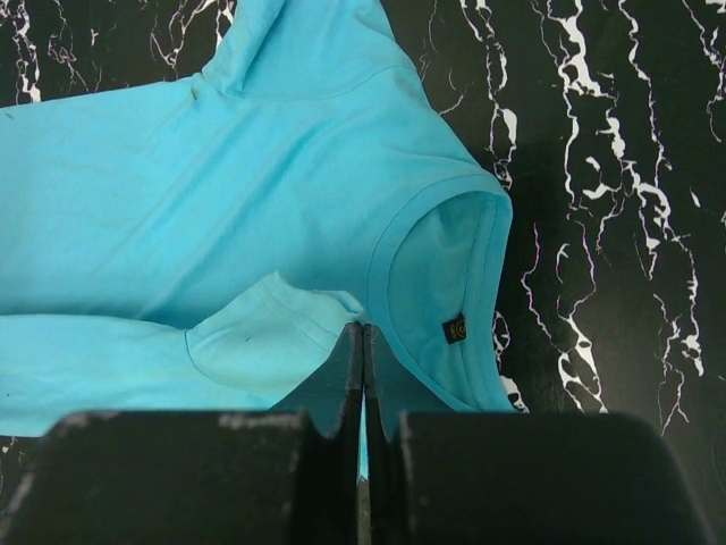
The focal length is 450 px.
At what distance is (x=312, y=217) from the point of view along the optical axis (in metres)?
0.351

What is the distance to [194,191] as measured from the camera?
0.375 meters

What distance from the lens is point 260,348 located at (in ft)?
1.006

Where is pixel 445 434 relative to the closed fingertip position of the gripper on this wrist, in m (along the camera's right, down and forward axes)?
(0.008, -0.008, -0.116)

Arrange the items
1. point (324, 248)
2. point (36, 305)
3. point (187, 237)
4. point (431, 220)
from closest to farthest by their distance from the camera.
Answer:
point (431, 220)
point (324, 248)
point (187, 237)
point (36, 305)

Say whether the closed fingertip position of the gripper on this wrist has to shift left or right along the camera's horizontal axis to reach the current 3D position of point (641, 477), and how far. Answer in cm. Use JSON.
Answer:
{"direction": "right", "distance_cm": 2.1}

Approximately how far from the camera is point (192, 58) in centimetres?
38.5

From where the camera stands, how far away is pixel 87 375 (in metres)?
0.382

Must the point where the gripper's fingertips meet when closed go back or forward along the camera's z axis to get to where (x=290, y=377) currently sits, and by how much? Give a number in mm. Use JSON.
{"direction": "forward", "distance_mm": 154}

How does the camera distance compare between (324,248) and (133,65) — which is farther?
(133,65)

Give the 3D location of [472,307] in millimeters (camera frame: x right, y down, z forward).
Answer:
(74, 21, 312)

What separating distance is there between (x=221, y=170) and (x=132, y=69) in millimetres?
137

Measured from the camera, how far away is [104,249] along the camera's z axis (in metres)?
0.393

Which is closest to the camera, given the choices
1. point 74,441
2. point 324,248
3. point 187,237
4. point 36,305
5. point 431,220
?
point 74,441

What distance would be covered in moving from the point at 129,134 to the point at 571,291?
38.9 cm

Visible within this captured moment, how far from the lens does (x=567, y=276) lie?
1.020 feet

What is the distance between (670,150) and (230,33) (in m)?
0.350

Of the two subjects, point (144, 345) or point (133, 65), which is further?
point (133, 65)

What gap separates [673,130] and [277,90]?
11.60 inches

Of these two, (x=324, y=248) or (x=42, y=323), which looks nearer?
(x=324, y=248)

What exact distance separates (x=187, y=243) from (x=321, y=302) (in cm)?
17.1

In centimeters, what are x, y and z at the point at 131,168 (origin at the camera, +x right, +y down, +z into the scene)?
(-21.0, -9.6, 39.1)

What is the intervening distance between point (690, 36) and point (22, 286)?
0.581 meters

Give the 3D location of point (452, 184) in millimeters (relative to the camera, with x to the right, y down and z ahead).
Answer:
(59, -65, 310)

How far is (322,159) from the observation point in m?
0.350

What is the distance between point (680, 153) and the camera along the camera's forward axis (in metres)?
0.299

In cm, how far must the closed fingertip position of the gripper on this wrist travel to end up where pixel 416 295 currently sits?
18.3
